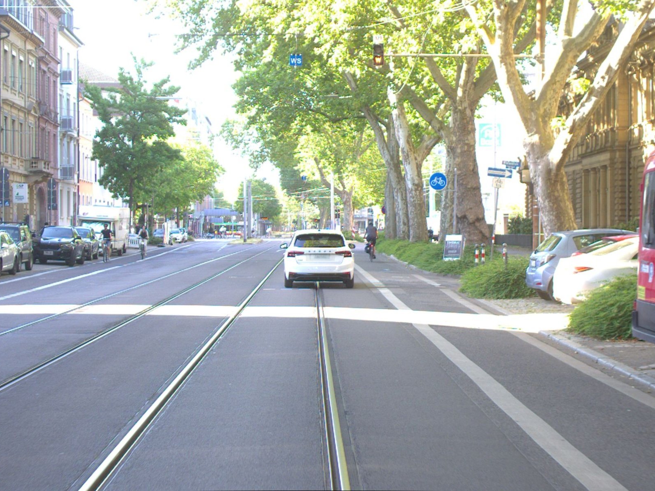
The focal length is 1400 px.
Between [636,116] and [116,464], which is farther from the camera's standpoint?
[636,116]

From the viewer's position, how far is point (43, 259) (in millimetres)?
51781

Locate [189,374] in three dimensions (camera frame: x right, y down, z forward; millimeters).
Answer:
(-1417, 1322, 14420)

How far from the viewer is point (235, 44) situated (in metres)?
52.6

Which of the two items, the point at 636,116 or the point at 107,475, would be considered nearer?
the point at 107,475

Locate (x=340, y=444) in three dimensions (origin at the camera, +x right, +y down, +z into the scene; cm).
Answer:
(9, 141, 1005)

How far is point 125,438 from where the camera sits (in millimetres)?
10162

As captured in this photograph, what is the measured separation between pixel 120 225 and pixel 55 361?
51.1 m

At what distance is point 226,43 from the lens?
5037 cm

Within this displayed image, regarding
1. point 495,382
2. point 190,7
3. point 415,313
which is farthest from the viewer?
point 190,7

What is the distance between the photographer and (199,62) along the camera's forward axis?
167ft

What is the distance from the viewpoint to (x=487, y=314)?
1000 inches

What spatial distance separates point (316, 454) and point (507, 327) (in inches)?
543

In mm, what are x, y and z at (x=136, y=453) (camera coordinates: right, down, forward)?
(-1308, 1420, 9618)

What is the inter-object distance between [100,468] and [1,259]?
36182mm

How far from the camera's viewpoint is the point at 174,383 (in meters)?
13.4

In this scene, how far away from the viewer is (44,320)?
22645 millimetres

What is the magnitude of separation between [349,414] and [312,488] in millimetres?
3404

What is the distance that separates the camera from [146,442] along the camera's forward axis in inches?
400

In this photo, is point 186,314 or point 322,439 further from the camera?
point 186,314

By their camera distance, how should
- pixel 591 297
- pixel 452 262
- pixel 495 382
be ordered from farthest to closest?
pixel 452 262, pixel 591 297, pixel 495 382

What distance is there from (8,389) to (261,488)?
18.2 ft

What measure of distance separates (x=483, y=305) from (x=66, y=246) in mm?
35004
